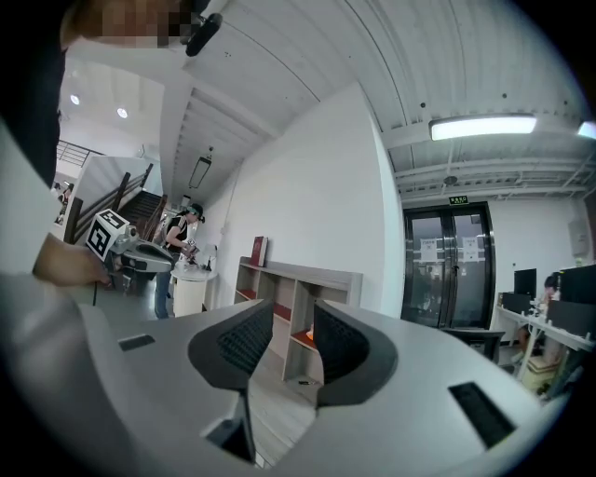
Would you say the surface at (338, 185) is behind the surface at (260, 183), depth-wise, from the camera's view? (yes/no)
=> no
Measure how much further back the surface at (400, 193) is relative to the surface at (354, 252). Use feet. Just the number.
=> 6.0
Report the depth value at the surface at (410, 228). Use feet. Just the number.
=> 8.5
